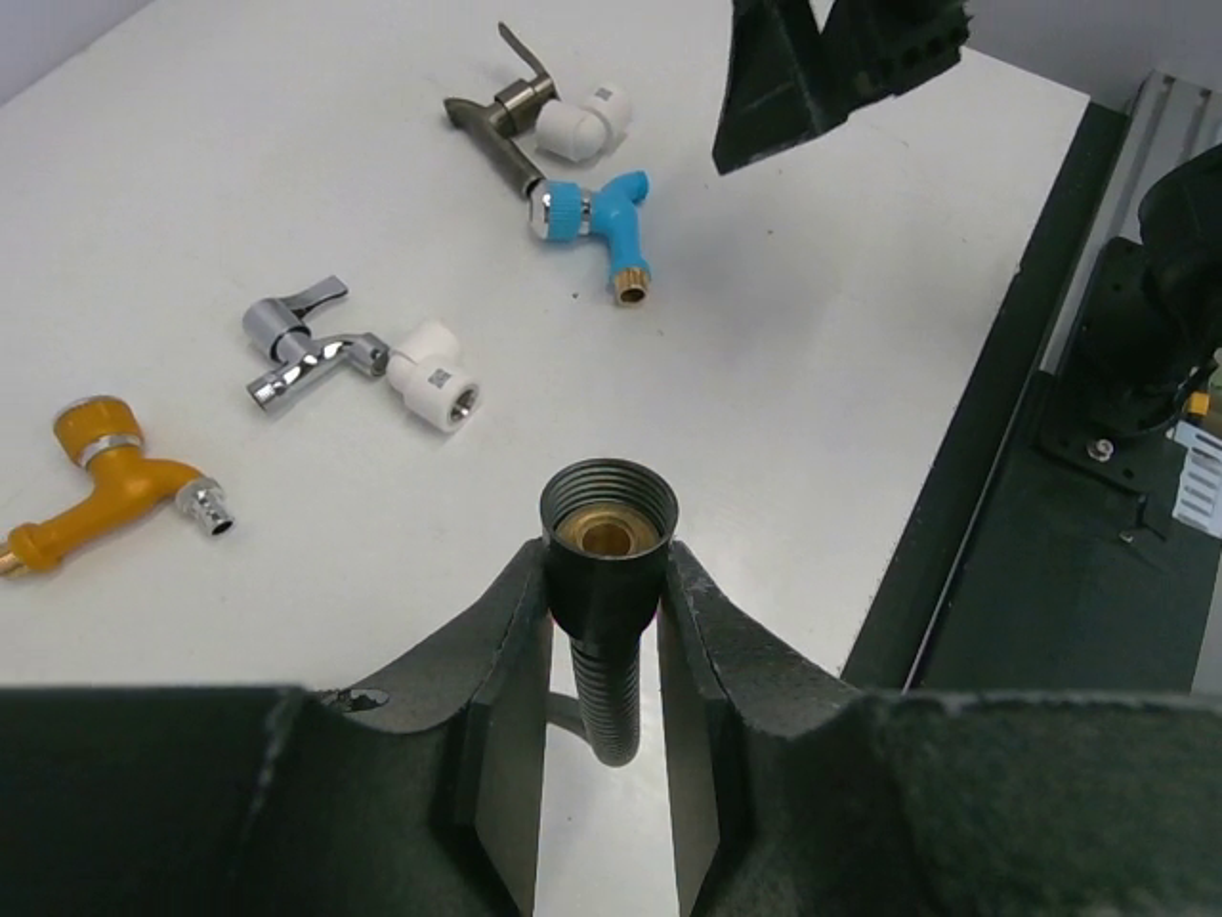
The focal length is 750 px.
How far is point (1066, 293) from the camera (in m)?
0.515
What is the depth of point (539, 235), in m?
0.517
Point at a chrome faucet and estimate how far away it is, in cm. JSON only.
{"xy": [273, 323], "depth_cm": 44.8}
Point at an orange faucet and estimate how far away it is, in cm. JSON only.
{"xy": [100, 434], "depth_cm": 40.5}
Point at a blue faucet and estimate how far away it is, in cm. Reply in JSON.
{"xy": [566, 211], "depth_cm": 48.7}
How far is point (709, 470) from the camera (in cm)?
44.7
